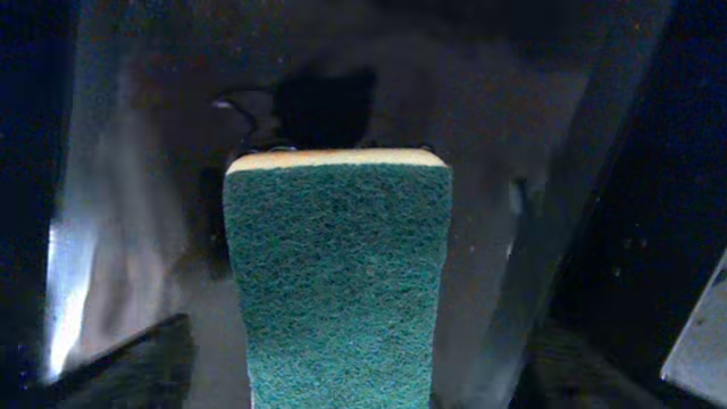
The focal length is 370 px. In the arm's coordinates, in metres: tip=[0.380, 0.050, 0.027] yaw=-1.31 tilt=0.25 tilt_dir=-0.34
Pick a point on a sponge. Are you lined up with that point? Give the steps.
Sponge: at (335, 273)
Where the gripper would land: (361, 335)
Gap right in the picture ≈ -0.007 m
Gap up in the picture ≈ 0.020 m
Picture right, in the arm's axes = (cos(yaw), sin(yaw)) = (cos(-1.31), sin(-1.31)) = (0.258, -0.966)
Picture up, in the arm's axes = (-sin(yaw), cos(yaw)) = (0.966, 0.258)
Move = gap right · picture right + gap up · picture up = -0.007 · (0.258, -0.966) + 0.020 · (0.966, 0.258) = (0.018, 0.012) m
Goal = tip + move = (0.380, 0.050) + (0.018, 0.012) = (0.398, 0.062) m
Length of the move = √(0.018² + 0.012²) = 0.022 m
Lined up (within 0.02 m)? 0.022 ≥ 0.02, so no
